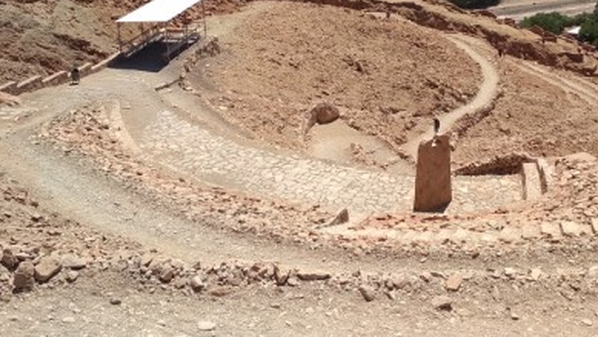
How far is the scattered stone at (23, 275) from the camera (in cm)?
812.5
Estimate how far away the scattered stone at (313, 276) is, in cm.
846.9
